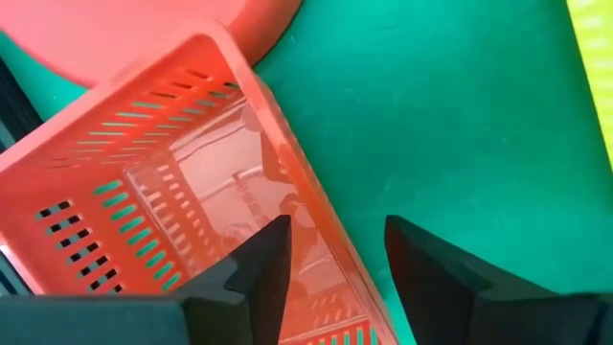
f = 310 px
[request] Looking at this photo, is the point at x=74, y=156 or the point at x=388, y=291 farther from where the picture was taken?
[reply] The point at x=388, y=291
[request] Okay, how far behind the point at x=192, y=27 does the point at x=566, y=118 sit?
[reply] 0.042 m
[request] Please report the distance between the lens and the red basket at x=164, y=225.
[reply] 0.171 m
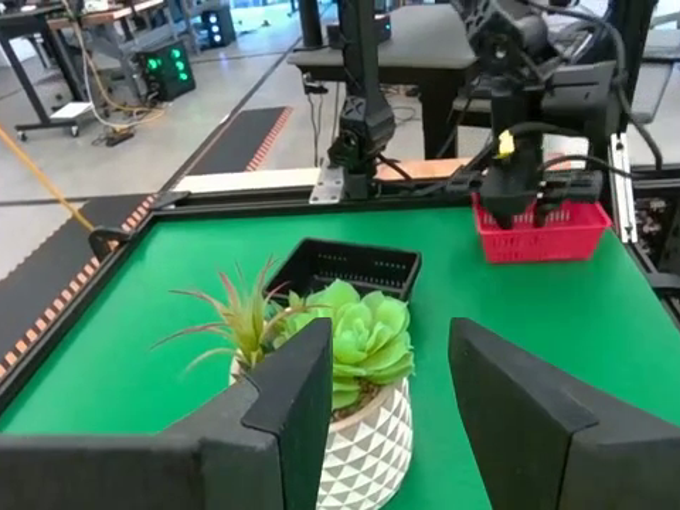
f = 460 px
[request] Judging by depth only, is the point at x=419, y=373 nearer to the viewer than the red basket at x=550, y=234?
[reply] Yes
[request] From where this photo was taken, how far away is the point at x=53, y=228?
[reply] 2.686 m
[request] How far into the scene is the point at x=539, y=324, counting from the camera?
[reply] 0.501 m
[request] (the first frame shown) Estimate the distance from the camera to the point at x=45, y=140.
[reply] 0.095 m
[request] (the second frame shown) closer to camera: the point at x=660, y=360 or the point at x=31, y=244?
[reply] The point at x=660, y=360
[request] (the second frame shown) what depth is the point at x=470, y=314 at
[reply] 0.529 m
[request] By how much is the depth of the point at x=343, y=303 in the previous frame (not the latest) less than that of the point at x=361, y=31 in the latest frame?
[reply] 0.443 m
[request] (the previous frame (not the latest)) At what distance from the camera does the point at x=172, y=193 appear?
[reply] 0.164 m
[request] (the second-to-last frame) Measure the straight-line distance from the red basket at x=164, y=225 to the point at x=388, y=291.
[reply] 0.126 m
